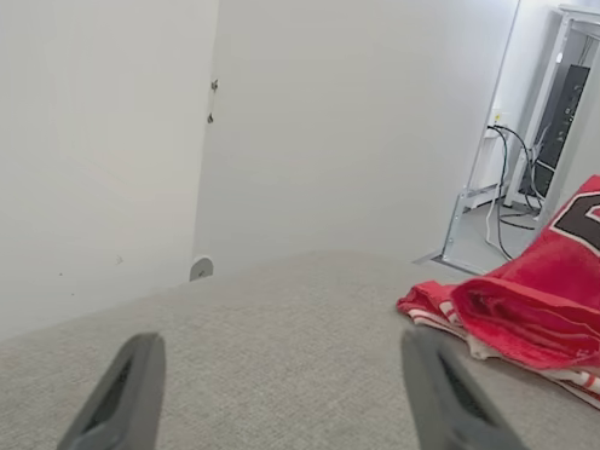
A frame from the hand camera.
**Question:** how much further is the spot at (122, 151) than the spot at (555, 397) from the cam
Use a full sentence.
**Answer:** From the camera, the spot at (122, 151) is more distant than the spot at (555, 397) by 21.8 centimetres.

**Question:** how much further is the spot at (134, 144) than the garment at (557, 305) from the cam
Use a full sentence.
**Answer:** From the camera, the spot at (134, 144) is more distant than the garment at (557, 305) by 21.4 centimetres.

**Question:** how much further is the spot at (333, 27) than the spot at (211, 126) from the cam
Use a full sentence.
**Answer:** From the camera, the spot at (333, 27) is more distant than the spot at (211, 126) by 17.2 centimetres.

**Question:** how much further is the spot at (260, 45) than the spot at (79, 10) from the cam
Use a full sentence.
**Answer:** From the camera, the spot at (260, 45) is more distant than the spot at (79, 10) by 30.1 centimetres.

**Question:** Please compute the straight-line distance between the spot at (333, 27) and the garment at (557, 305). Use a full sentence.
**Answer:** The distance from the spot at (333, 27) to the garment at (557, 305) is 66.7 centimetres.

**Question:** Using depth, how far is the spot at (211, 126) from the spot at (79, 10)? Use a full sentence.
**Answer:** From the spot at (211, 126) to the spot at (79, 10) it is 27.3 centimetres.

**Question:** What is the Euclidean distance between the spot at (122, 151) and the spot at (555, 397)? Use a full sentence.
**Answer:** The direct distance between the spot at (122, 151) and the spot at (555, 397) works out to 43.0 centimetres.

